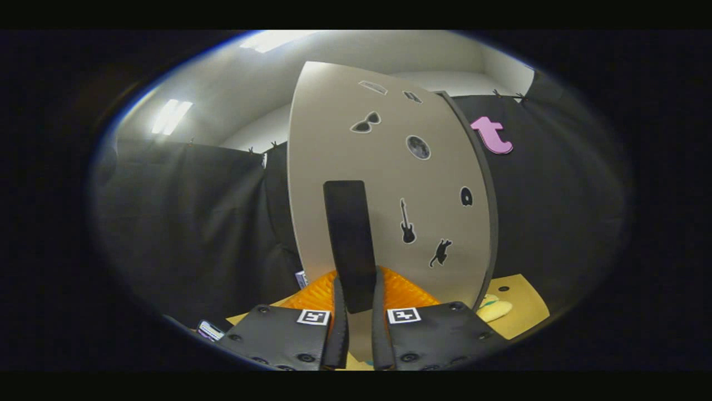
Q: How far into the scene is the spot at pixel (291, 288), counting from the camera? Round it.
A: about 124 centimetres
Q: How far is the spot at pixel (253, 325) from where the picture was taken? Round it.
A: about 5 centimetres
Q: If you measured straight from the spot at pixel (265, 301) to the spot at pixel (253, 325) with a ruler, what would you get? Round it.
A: about 145 centimetres
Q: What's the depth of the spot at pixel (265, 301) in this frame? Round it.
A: about 109 centimetres
